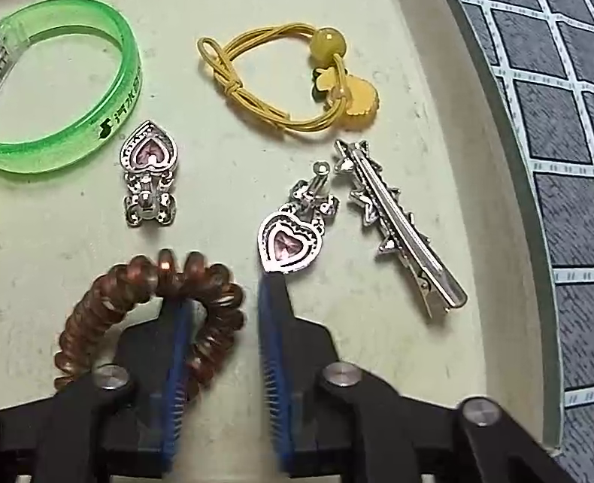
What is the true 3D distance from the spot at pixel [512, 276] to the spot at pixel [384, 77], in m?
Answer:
0.087 meters
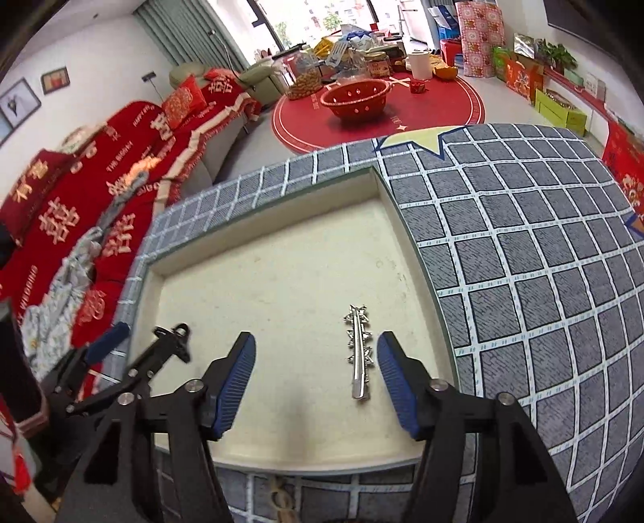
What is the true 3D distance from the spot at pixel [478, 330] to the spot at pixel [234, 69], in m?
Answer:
3.349 meters
